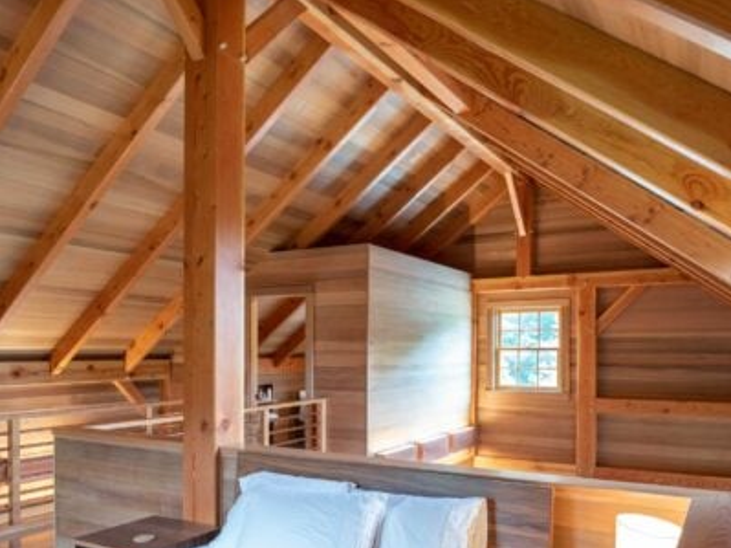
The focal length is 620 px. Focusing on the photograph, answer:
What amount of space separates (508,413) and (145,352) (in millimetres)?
3961

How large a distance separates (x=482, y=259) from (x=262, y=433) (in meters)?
3.29

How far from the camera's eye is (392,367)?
5487 millimetres

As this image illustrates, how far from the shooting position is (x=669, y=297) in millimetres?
6288

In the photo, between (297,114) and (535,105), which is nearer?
(535,105)

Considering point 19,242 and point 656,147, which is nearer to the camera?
point 656,147

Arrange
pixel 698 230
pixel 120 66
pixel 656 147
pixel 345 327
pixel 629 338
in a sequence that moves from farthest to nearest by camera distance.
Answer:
pixel 629 338 > pixel 345 327 > pixel 120 66 > pixel 698 230 > pixel 656 147

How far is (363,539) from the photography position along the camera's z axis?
7.17 feet

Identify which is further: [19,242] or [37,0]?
[19,242]

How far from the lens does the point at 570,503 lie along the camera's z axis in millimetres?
2250

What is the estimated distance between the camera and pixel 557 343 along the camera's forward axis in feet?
22.4

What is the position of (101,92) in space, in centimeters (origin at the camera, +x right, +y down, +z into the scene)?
(-159, -109, 379)

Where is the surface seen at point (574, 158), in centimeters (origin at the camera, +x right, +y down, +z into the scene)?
(105, -58, 316)

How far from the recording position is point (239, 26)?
306 cm

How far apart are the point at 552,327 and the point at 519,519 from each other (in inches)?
194

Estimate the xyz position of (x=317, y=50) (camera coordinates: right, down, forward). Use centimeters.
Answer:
(-32, -150, 424)

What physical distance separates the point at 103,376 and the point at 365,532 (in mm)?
4779

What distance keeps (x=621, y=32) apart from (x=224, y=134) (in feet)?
6.47

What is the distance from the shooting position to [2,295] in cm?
461

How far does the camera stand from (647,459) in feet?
20.6

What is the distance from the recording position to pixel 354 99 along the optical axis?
483 centimetres

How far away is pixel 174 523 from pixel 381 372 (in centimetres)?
271

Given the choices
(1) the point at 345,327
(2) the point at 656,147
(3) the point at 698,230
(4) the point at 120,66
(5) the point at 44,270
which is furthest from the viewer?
(1) the point at 345,327
